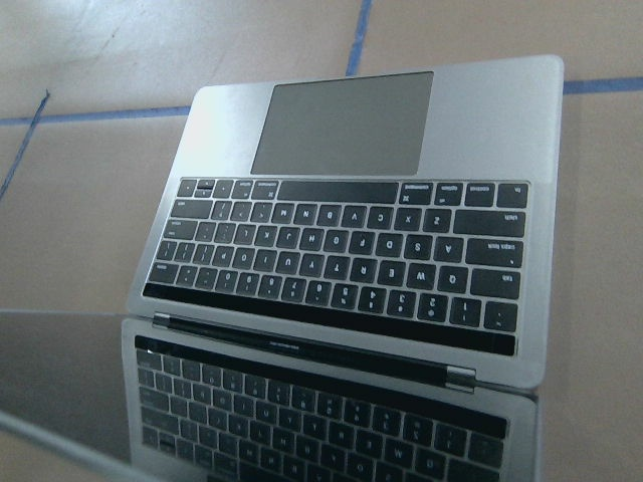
[INFO] how much farther the spot at pixel [212, 29] is than the spot at pixel [228, 114]: 2.7 inches
[INFO] lens-to-spot at pixel [448, 349] distance: 10.4 inches
[INFO] distance camera to the spot at pixel [550, 144]: 11.2 inches
